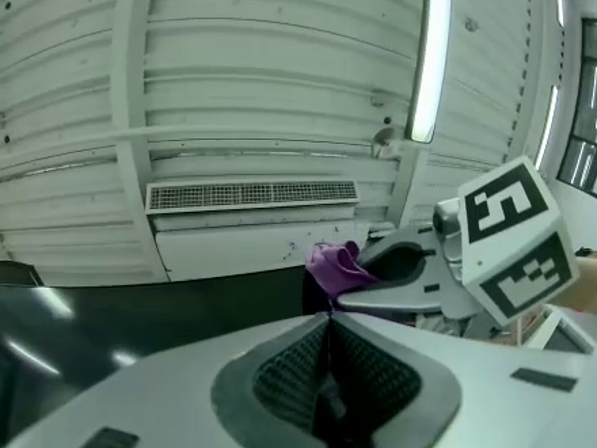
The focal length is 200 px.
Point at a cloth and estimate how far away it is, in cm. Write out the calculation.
Location: (331, 265)
Edge pixels: (316, 280), (356, 257)
Apparent size = √((356 − 316)² + (280 − 257)²) = 46 px
Real size ≈ 4.4 cm
Depth = focal length × real size ÷ apparent size = 200 × 4.4 ÷ 46 = 19.1 cm
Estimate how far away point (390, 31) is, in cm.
108.3
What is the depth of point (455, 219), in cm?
15.5
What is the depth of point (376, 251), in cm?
20.9
